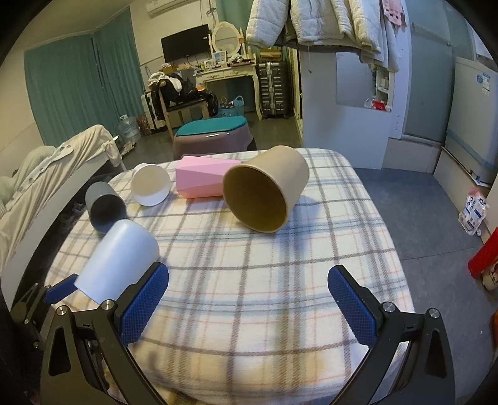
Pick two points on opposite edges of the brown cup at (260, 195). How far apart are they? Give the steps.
Physical size ~ 11.3 cm
Endpoints: (231, 211), (309, 169)
Size in pixels = sqrt((309 - 231)**2 + (211 - 169)**2) = 89 px
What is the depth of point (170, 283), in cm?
19.4
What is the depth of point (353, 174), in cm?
29.9
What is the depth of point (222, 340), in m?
0.143
